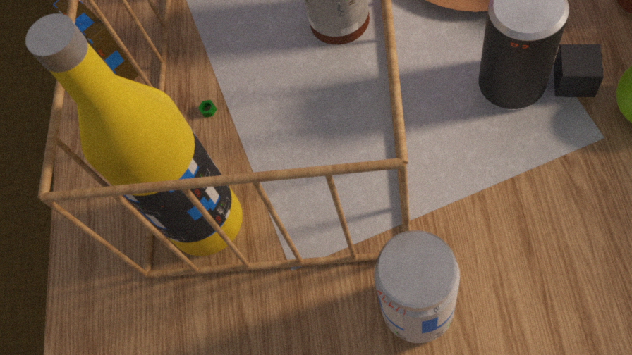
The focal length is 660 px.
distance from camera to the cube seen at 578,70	0.62 m
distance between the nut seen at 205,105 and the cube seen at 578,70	0.38 m
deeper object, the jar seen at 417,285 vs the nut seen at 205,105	the nut
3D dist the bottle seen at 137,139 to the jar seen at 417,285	0.22 m
